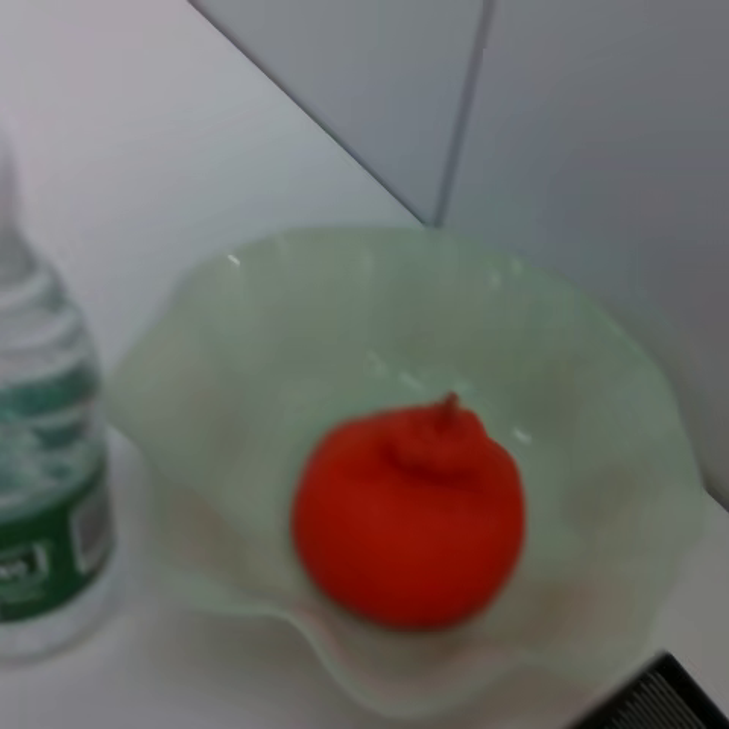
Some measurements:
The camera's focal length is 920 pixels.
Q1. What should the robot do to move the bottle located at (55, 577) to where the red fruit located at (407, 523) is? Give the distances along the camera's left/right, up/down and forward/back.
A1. Right: 100 millimeters, then up: 9 millimeters, then forward: 39 millimeters.

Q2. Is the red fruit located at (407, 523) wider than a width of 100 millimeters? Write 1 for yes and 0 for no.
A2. 0

